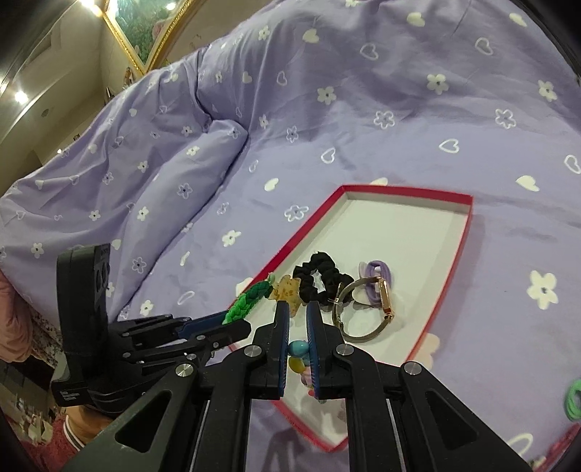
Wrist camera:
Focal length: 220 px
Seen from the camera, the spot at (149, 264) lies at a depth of 52.2 cm.
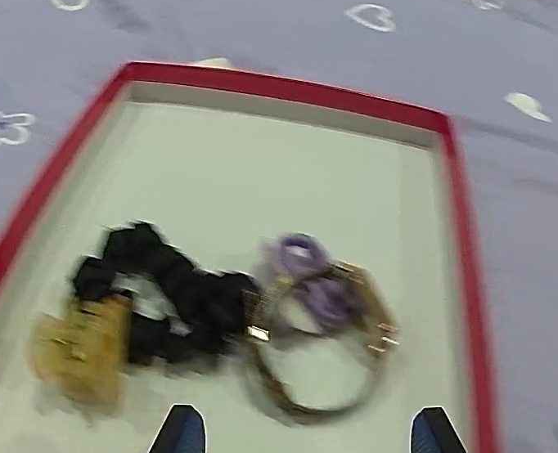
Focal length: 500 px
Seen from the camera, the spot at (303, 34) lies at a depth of 36.1 cm.
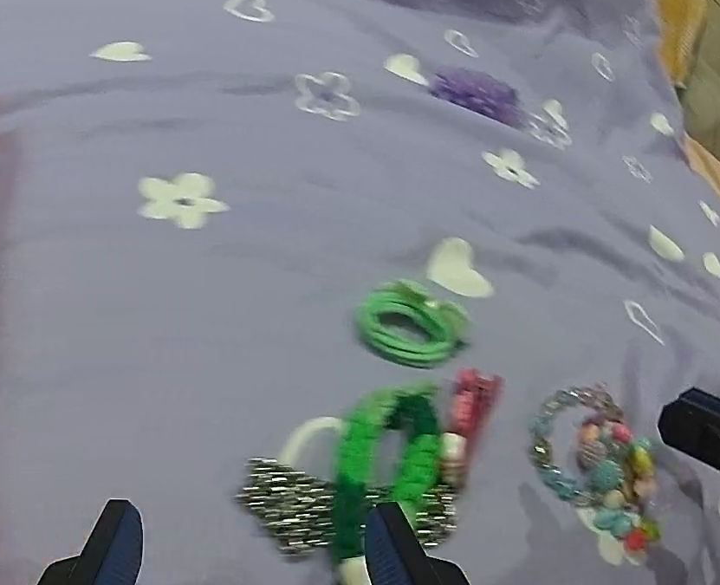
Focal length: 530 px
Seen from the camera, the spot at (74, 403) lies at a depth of 16.5 cm.
